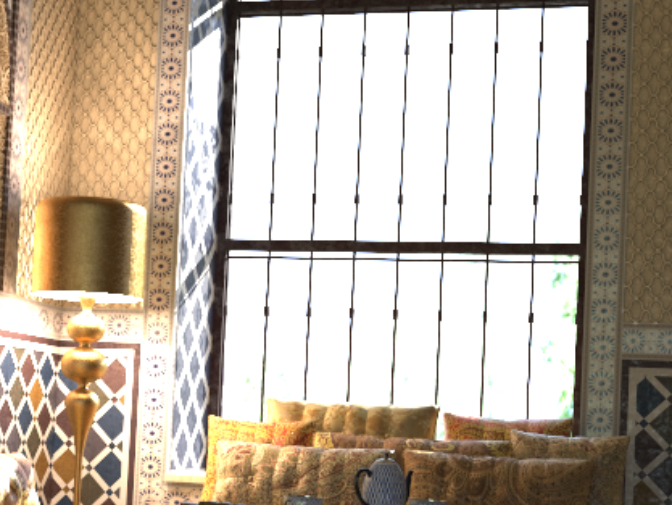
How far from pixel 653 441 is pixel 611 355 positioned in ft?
1.99

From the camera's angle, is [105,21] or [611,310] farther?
[105,21]

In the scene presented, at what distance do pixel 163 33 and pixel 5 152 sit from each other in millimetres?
1685

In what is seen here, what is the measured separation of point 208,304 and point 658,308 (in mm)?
3368

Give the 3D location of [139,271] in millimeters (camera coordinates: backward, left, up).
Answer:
(-9255, 1283, -126)

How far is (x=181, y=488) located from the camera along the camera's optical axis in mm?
9844

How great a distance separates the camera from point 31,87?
31.6ft

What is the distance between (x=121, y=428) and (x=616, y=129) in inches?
155

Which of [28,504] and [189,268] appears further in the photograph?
[189,268]

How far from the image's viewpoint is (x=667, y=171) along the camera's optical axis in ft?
31.1

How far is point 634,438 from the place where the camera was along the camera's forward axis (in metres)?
9.29

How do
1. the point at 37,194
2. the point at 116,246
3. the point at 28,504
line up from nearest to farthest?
the point at 28,504 → the point at 116,246 → the point at 37,194

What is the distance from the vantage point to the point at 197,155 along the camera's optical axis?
34.4 feet

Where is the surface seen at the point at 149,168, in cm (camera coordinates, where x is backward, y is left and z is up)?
(-1020, 134, 60)

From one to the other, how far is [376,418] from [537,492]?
1.27 meters

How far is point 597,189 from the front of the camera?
9553mm

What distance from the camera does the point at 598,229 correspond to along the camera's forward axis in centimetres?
952

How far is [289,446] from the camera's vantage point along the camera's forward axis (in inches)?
361

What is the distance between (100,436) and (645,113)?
431 cm

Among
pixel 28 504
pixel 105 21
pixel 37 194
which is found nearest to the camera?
pixel 28 504

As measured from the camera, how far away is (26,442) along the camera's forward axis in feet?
31.5

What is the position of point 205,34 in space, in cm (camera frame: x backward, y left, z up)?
(-1066, 97, 160)
